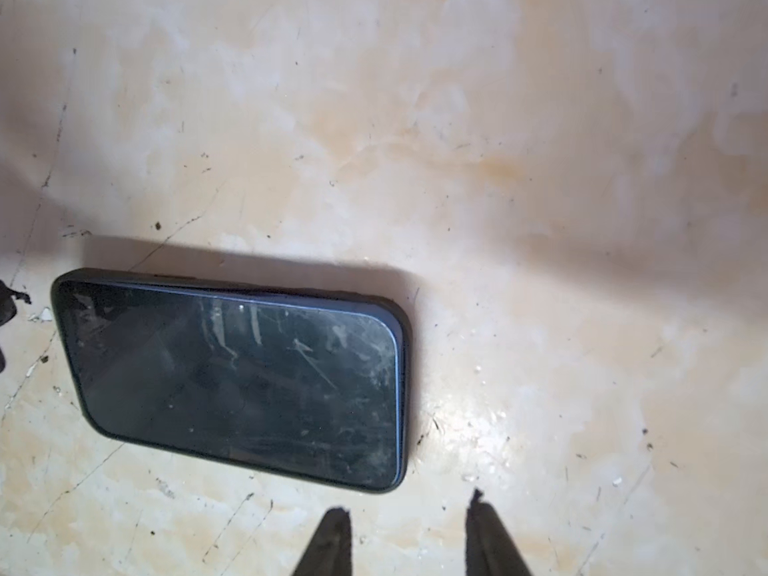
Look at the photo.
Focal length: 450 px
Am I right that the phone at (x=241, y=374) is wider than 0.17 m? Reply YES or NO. NO
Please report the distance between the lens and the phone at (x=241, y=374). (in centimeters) 17.4 cm
